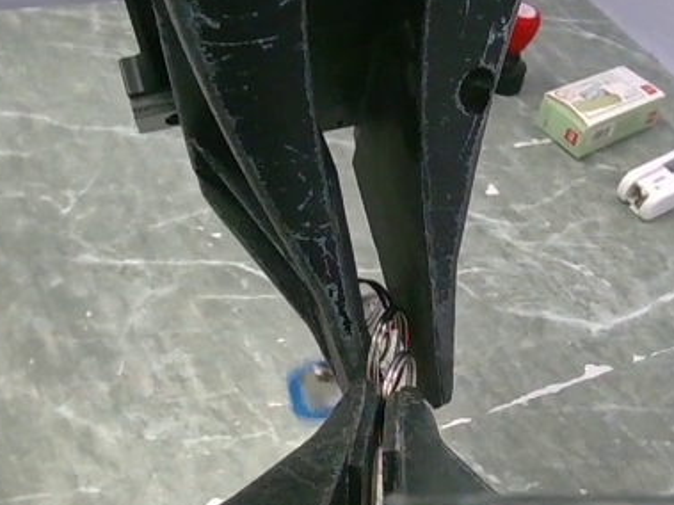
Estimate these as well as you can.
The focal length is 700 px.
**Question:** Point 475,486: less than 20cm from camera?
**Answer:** yes

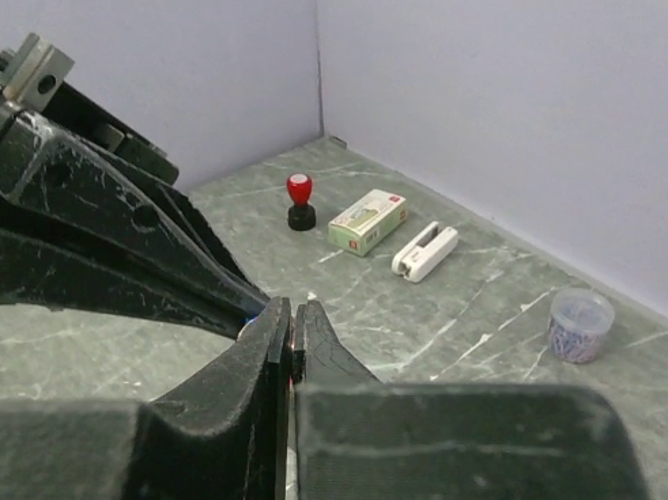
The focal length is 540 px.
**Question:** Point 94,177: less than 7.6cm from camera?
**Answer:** no

